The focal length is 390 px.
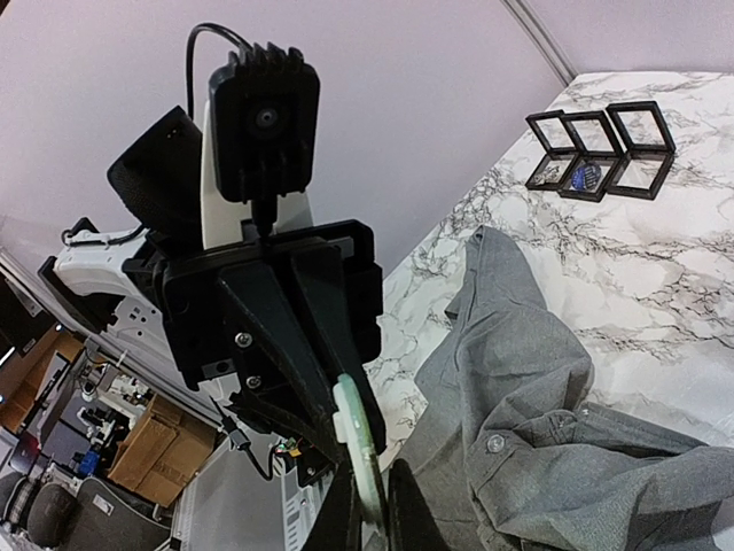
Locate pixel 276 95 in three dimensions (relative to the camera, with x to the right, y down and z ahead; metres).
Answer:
(-0.029, -0.057, 0.114)

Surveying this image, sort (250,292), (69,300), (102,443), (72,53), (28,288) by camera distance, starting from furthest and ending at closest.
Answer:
(102,443), (28,288), (72,53), (69,300), (250,292)

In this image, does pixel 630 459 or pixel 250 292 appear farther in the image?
pixel 630 459

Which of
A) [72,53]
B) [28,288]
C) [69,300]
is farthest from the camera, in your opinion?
[28,288]

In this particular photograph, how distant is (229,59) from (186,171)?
0.104 m

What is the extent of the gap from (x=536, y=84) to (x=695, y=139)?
0.403 meters

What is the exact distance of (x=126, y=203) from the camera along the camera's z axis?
209mm

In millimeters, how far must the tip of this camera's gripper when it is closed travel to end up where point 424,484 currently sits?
281

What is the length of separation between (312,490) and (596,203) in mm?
517

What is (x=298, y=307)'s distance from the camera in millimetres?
137

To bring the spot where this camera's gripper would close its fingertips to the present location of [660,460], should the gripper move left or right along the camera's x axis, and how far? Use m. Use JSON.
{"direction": "right", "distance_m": 0.180}

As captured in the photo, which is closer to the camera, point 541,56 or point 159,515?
point 541,56

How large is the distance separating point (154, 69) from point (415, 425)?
641 millimetres

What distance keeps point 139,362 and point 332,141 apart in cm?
57.7

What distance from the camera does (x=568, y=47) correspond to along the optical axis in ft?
1.909

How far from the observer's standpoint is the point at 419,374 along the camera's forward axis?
447 mm

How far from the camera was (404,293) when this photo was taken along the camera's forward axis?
0.608 metres

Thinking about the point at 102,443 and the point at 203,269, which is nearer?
the point at 203,269

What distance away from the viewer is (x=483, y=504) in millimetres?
208

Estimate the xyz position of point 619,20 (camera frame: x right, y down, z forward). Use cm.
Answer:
(38.0, -38.4, 42.0)

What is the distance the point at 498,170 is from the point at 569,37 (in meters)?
0.298

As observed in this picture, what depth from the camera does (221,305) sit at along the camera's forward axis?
0.142 meters

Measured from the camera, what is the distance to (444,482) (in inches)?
12.50

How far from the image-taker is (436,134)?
0.652 m

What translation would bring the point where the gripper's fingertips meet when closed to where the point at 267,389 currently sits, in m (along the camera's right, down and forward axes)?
(-0.042, -0.006, 0.056)

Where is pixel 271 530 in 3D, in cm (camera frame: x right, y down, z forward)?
(-14.2, 37.3, 47.4)

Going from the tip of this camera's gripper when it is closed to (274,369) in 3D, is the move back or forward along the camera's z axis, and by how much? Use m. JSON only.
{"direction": "forward", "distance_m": 0.053}
